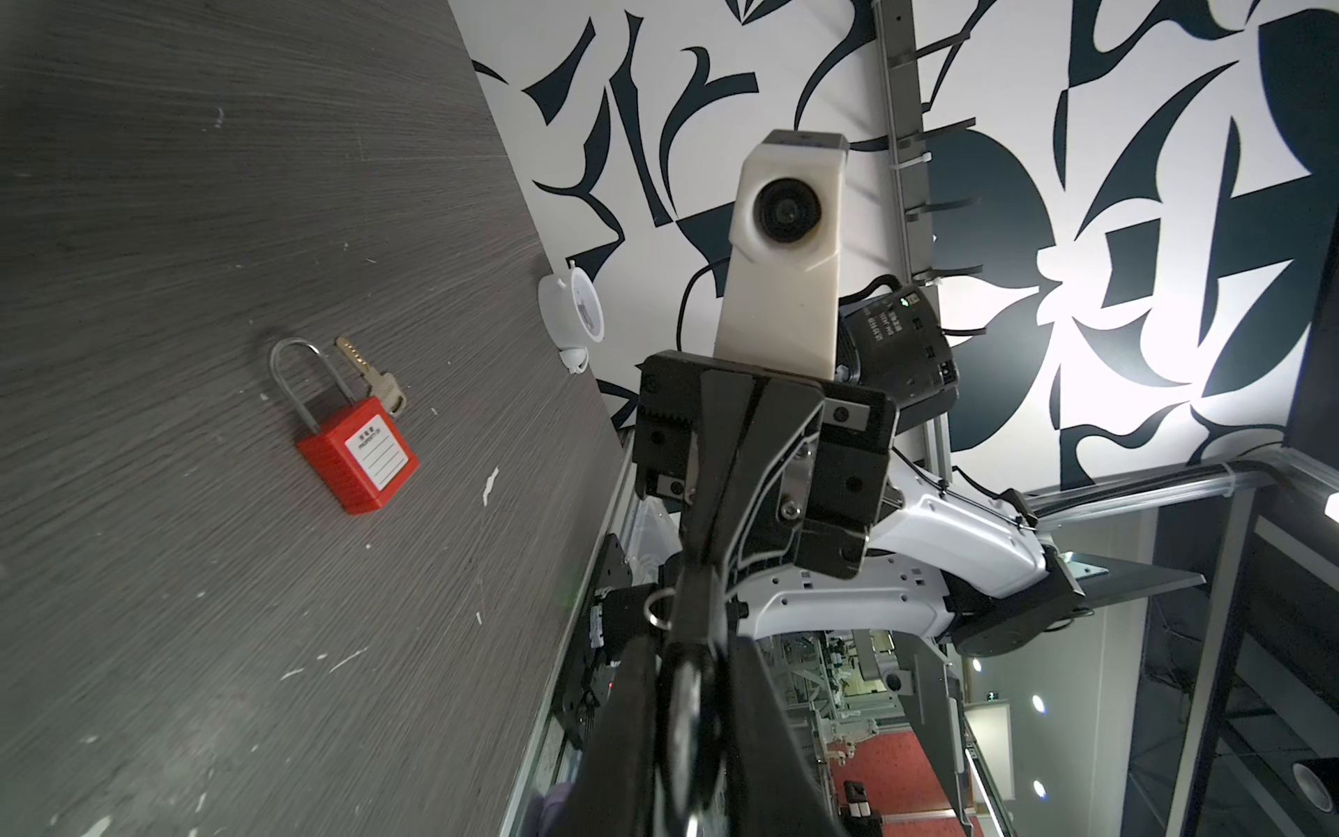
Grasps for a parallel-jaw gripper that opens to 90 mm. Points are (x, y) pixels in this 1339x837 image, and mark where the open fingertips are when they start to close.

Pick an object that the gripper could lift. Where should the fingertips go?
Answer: [[256, 432], [379, 393]]

